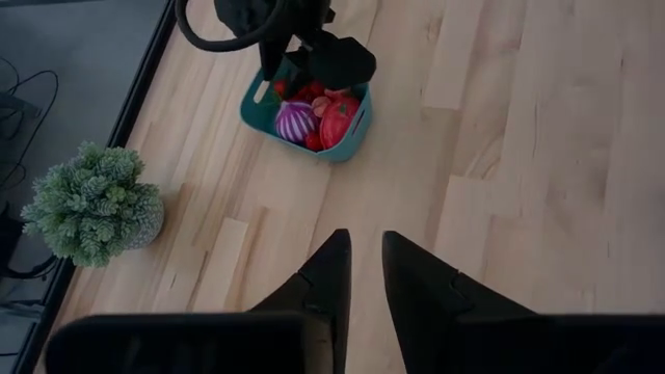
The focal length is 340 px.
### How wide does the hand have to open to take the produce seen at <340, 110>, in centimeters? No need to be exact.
Approx. 3 cm

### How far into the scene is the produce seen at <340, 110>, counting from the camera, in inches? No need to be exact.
Approx. 15 in

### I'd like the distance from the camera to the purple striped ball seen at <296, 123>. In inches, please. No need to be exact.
Approx. 16 in

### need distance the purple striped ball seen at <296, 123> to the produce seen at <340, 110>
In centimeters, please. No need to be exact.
Approx. 6 cm

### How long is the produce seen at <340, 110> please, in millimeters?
Approx. 63 mm

